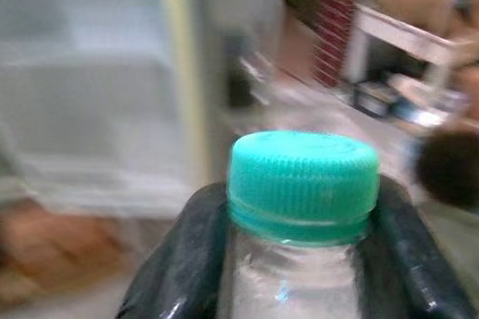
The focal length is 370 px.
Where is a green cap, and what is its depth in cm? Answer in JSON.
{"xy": [303, 187], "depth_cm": 6.7}
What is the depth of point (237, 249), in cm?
7.7
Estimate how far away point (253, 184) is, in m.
0.070
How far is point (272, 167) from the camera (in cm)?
6.8
